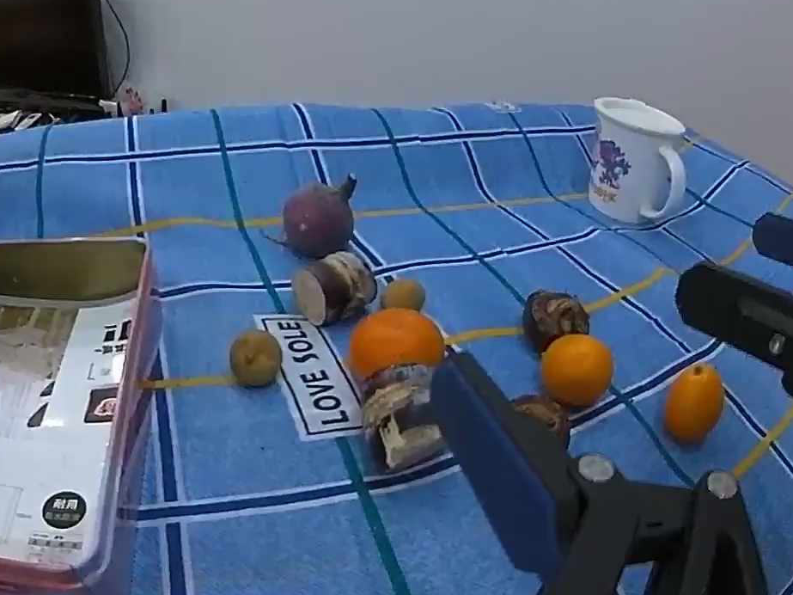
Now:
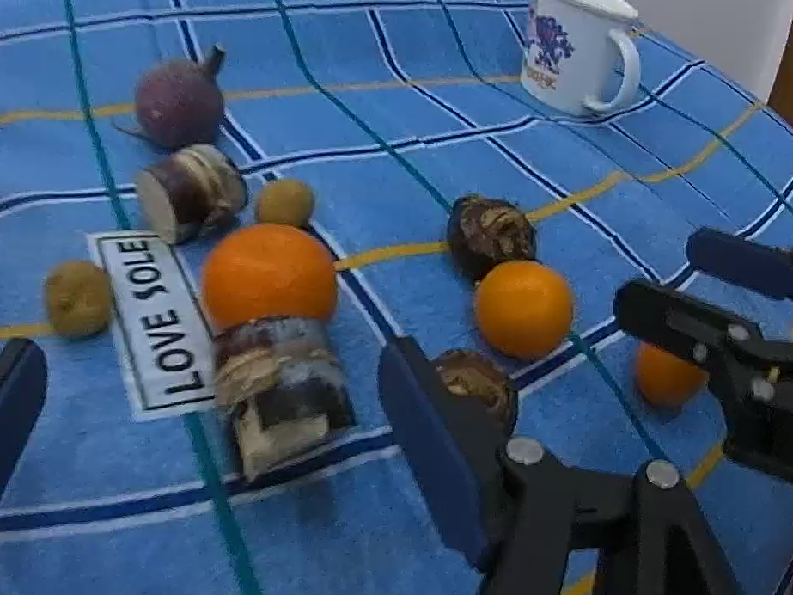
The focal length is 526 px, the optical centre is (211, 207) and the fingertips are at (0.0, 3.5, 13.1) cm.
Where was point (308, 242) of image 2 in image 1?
[425, 320]
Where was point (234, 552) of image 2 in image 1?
[373, 525]
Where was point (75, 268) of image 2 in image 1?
[256, 334]
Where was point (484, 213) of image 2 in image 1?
[550, 302]
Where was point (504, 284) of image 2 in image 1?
[563, 350]
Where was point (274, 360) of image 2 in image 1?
[408, 389]
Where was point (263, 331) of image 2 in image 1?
[399, 372]
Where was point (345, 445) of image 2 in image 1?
[448, 459]
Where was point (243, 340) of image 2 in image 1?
[386, 378]
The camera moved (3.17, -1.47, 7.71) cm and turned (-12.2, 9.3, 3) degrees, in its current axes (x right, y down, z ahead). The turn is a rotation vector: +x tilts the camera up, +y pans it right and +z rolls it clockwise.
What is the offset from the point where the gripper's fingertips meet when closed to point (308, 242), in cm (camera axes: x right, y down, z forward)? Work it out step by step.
In image 1: (425, 320)
Lens distortion: too large to triangulate
Depth ≈ 18.0 cm
Right of the camera = (x - centre x) · depth / focal length = (308 - 211) · 18.0 / 526 = 3.3 cm
Down from the camera = (y - centre y) · depth / focal length = (242 - 207) · 18.0 / 526 = 1.2 cm
Offset = (right, down, depth) - fingertips = (3.3, 1.2, 18.0) - (0.0, 3.5, 13.1) = (3.3, -2.3, 4.9) cm
Between the fingers? no
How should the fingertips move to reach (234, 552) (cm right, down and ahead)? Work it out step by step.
In image 1: (373, 525)
Lens distortion: significant, but it mostly cancels in the depth
Corrected for the turn = (373, 525) rotated by (12.2, -9.3, -3) degrees = (284, 374)
Shift in y = 374 - 552 = -178 px
Pixels from centre = 374 - 207 = 167 px
Depth = (focal length · move down - pixels from centre · move ahead) / shift = (526 · (-1.47) - 167 · 7.71) / (-178) = (-773.22 - 1287.57) / (-178) = -2060.79 / (-178) = 11.6 cm
Right of the camera ≈ 0.6 cm
Down from the camera ≈ 9.0 cm
Offset = (right, down, depth) - fingertips = (0.6, 9.0, 11.6) - (0.0, 3.5, 13.1) = (0.6, 5.5, -1.5) cm
Between the fingers? no
